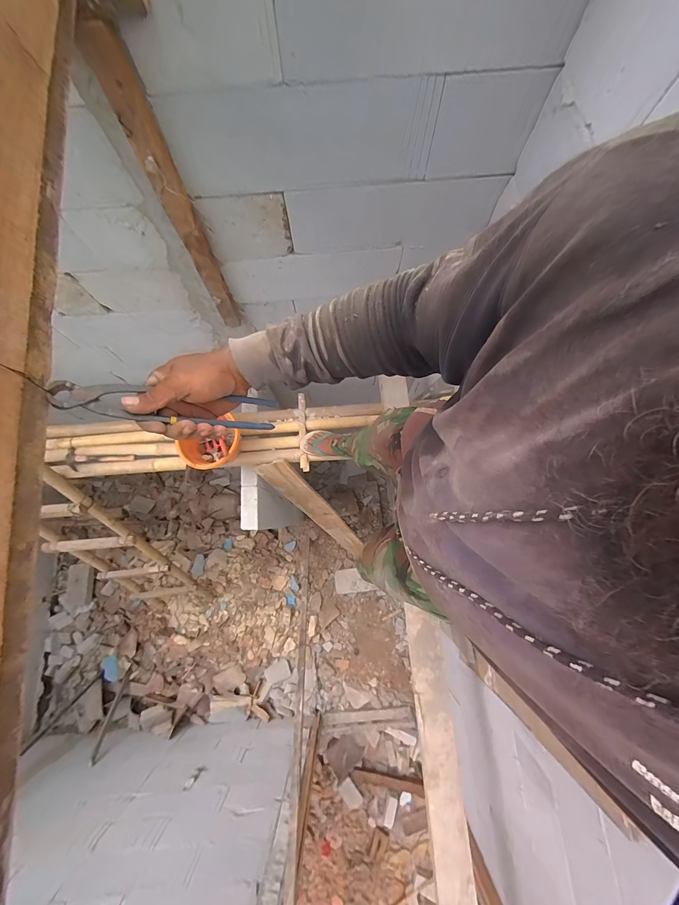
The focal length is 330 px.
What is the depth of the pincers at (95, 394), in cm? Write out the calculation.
Opposite edges: (45, 387), (276, 408)
Real span: about 28.2 cm
Span in pixels = sqrt((276 - 45)^2 + (408 - 387)^2) = 232 px
Distance = focal length * real span / span in pixels = 330 * 28.2 / 232 = 40.1 cm
